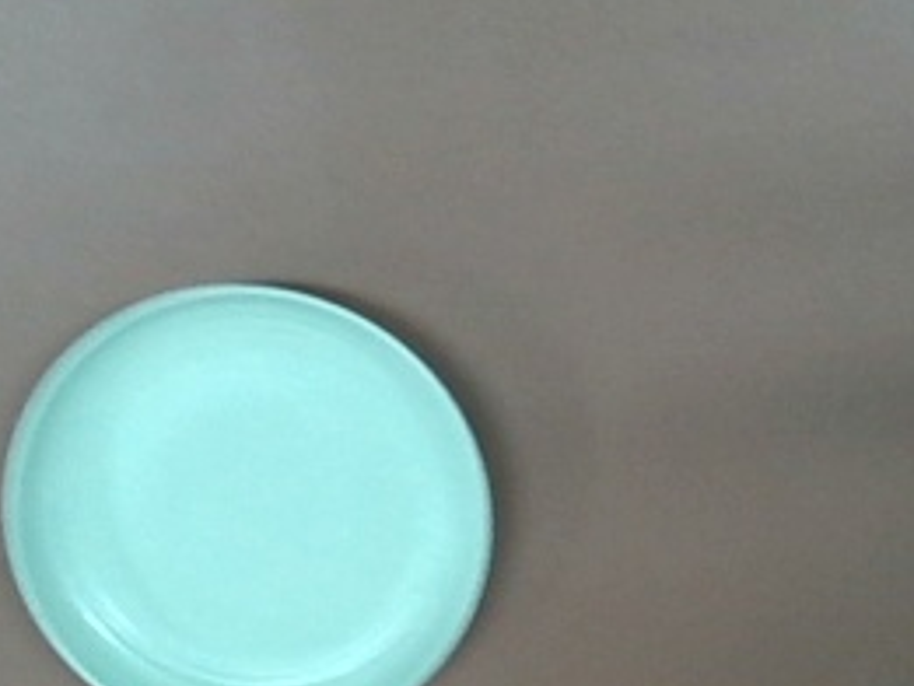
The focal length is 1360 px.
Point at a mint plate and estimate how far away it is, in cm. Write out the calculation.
Location: (250, 516)
Endpoints: (1, 516), (492, 516)
Apparent size = 492 − 1 = 491 px
Physical size ≈ 20.2 cm
Depth = focal length × physical size ÷ apparent size = 1360 × 20.2 ÷ 491 = 56.0 cm
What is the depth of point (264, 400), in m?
0.571
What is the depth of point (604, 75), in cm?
54.5
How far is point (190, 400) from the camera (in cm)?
57.1
